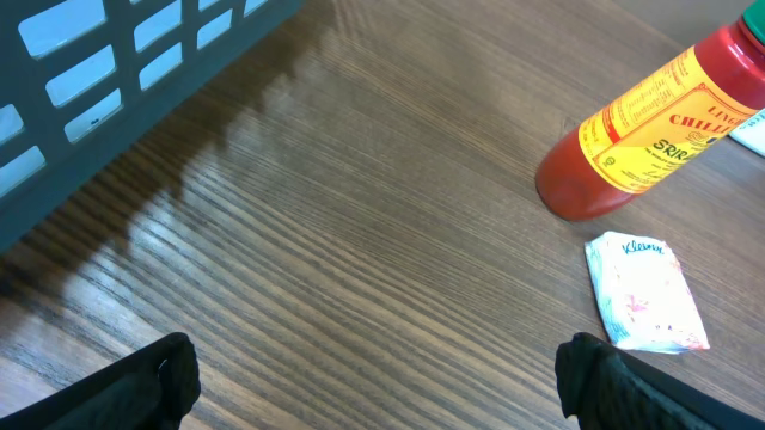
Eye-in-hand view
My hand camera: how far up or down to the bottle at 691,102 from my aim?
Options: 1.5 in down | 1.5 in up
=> 1.5 in up
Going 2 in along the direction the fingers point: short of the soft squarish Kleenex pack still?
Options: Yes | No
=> Yes
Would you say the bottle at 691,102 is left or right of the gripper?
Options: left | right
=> right
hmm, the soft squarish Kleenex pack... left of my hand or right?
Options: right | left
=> right
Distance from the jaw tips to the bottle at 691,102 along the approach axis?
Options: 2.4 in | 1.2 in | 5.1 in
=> 5.1 in
